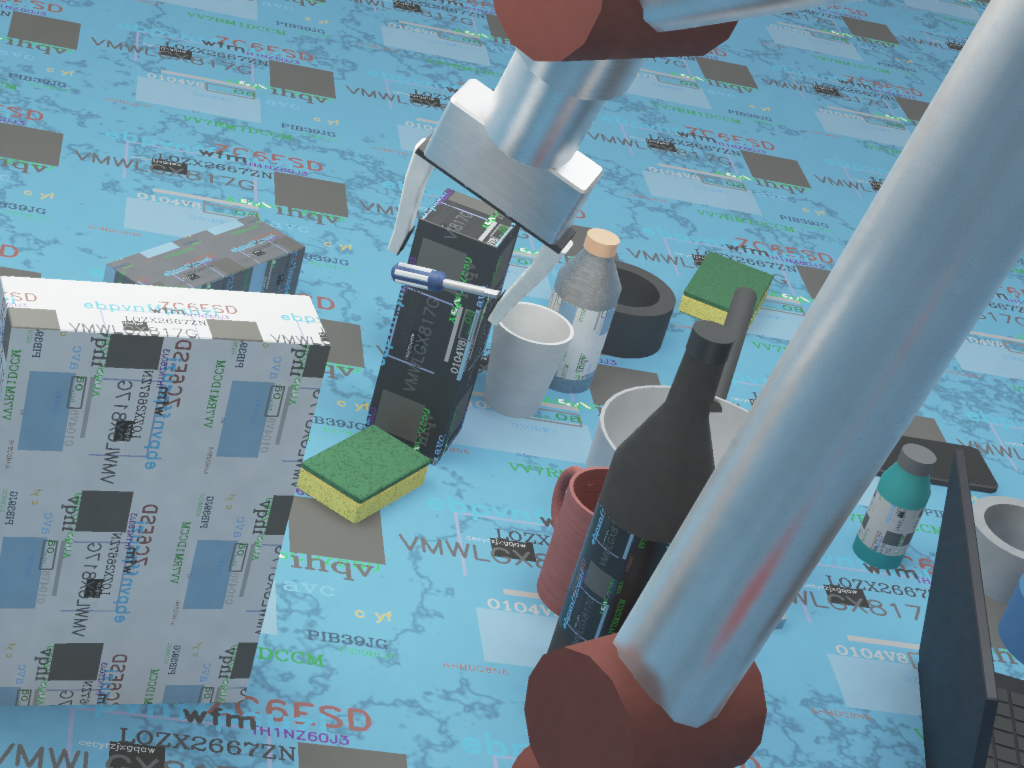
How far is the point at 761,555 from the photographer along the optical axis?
117.7 centimetres

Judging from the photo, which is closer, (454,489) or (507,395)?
(454,489)

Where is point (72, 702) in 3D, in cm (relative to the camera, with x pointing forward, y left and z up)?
(135.2, 29.1, -21.1)

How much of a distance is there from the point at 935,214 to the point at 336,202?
1.128 metres

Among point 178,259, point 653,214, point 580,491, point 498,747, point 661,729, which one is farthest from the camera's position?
point 653,214

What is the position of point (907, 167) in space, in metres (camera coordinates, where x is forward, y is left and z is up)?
(1.044, -0.202, 0.111)

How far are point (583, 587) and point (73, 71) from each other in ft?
3.330

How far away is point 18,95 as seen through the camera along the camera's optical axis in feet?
6.915

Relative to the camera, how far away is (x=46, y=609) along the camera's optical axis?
1.302 m

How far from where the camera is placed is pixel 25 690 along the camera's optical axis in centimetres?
133.4

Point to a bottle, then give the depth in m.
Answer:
(586, 308), 1.828 m

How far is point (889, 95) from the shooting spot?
2793 mm

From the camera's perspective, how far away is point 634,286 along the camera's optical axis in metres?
2.017

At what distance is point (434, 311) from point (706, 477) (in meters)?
0.330

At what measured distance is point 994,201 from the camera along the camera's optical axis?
3.342ft

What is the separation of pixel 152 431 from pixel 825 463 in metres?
0.412

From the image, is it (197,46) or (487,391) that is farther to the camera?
(197,46)

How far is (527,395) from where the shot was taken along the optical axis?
5.900ft
